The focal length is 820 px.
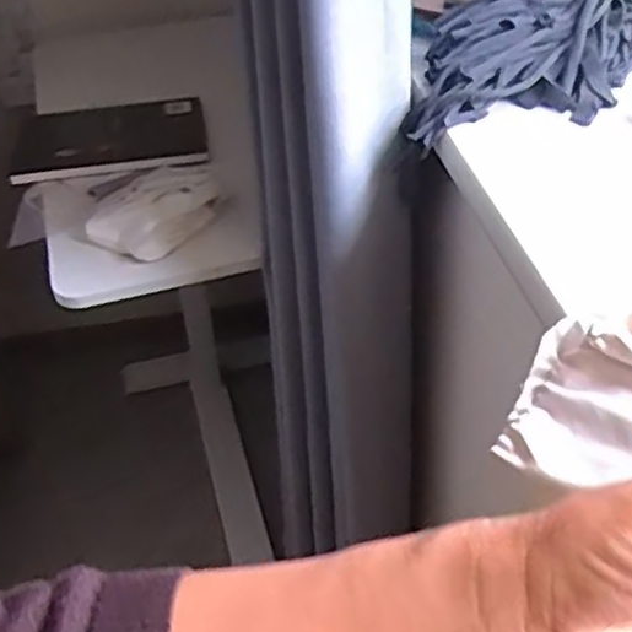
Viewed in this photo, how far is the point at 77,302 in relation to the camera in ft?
2.80

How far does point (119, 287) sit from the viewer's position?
0.85 m

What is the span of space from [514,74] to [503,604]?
52.3 cm

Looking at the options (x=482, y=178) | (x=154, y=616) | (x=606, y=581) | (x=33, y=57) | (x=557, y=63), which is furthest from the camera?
(x=33, y=57)

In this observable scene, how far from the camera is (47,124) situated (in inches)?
45.83

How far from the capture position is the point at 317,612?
0.28m

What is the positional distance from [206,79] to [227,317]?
622 mm

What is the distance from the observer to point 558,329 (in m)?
0.48

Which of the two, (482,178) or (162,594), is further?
(482,178)

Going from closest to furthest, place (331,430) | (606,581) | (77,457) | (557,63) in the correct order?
(606,581) → (557,63) → (331,430) → (77,457)

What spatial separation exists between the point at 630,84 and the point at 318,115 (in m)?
0.29

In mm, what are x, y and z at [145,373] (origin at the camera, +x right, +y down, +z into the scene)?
(-359, 120, 1739)

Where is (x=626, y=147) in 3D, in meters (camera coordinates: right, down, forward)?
(0.250, -0.135, 0.647)

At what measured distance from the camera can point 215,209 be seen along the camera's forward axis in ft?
2.99

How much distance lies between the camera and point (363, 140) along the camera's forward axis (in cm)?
68.0

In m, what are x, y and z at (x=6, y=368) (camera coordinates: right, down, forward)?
(-0.637, 0.107, 1.706)

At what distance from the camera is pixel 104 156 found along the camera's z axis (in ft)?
3.37

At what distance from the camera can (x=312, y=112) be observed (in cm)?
69.0

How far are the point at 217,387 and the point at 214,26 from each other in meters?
0.75

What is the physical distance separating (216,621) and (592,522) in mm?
133

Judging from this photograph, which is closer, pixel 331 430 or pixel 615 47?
pixel 615 47

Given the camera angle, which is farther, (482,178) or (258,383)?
(258,383)

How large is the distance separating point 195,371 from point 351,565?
1472 mm
